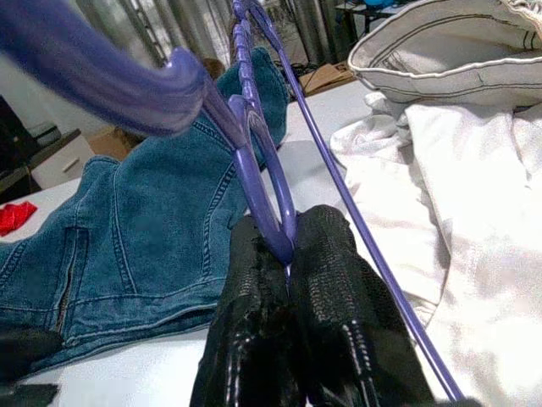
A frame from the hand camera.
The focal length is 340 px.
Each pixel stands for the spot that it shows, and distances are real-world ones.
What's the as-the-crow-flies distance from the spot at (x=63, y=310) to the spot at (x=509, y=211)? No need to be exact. approx 33 cm
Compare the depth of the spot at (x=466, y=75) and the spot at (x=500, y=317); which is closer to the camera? the spot at (x=500, y=317)
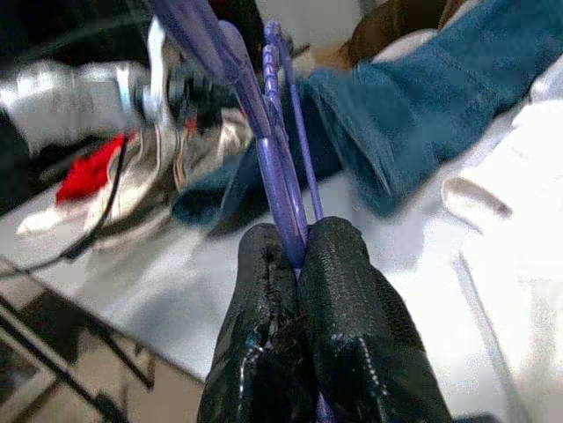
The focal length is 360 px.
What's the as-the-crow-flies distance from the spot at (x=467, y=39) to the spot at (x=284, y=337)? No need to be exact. approx 41 cm
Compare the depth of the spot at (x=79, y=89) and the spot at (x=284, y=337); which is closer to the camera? the spot at (x=284, y=337)
